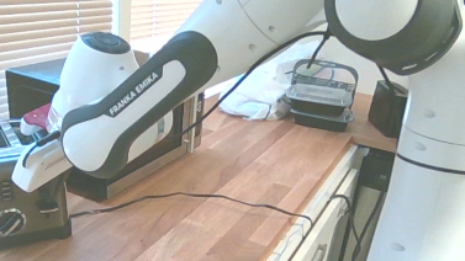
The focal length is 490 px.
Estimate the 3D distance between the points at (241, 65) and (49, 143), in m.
0.34
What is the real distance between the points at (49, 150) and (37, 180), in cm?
5.4
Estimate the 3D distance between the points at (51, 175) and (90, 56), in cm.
22.4
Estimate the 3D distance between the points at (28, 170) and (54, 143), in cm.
5.8
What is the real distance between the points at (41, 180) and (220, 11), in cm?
40.4
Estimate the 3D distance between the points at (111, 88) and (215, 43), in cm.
21.3
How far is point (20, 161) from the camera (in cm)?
73.7
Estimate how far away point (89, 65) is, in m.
0.67
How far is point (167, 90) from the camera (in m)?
0.56
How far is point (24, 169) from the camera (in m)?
0.74
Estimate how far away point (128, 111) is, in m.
0.59
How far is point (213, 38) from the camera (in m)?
0.54
